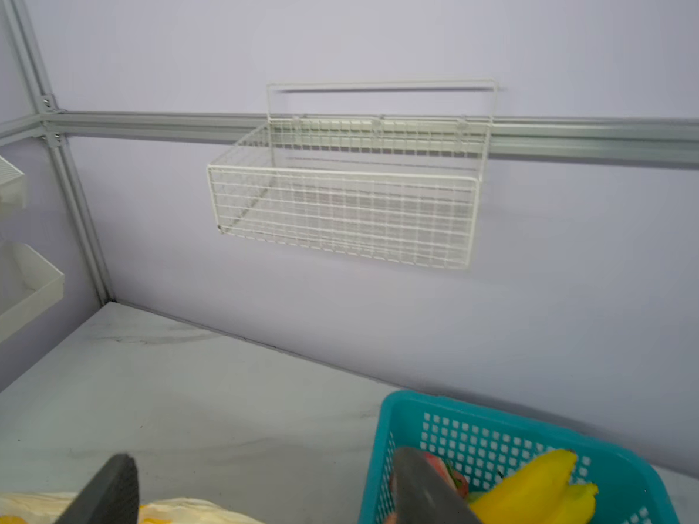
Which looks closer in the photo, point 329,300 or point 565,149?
point 565,149

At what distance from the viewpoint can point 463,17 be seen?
1.386 ft

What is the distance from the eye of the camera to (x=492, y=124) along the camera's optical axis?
444 mm

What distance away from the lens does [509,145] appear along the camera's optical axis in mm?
455

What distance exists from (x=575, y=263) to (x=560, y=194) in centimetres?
8.4

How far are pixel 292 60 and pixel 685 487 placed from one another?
0.672 metres

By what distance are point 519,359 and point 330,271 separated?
0.279m

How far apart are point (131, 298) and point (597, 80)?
86.3cm

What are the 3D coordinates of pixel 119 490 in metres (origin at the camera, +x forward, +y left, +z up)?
(0.076, 0.048, -0.045)

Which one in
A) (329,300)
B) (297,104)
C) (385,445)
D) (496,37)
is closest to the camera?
(496,37)

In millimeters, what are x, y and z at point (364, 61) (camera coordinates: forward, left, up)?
(464, -14, 217)

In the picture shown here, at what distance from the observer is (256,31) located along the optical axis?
47.8cm

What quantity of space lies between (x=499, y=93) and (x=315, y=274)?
34.1 centimetres

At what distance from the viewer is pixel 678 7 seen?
39.1cm

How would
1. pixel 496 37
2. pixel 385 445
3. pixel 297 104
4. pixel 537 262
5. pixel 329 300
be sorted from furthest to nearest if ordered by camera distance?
1. pixel 329 300
2. pixel 537 262
3. pixel 297 104
4. pixel 385 445
5. pixel 496 37

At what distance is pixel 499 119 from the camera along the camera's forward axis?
454 mm

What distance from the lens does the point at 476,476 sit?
536 millimetres

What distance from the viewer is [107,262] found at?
31.24 inches

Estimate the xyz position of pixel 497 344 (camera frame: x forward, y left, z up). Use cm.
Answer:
(61.2, -19.3, -10.5)

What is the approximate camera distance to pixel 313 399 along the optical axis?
64.3 centimetres

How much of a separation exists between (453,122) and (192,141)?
0.384 meters

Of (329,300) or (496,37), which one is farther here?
(329,300)
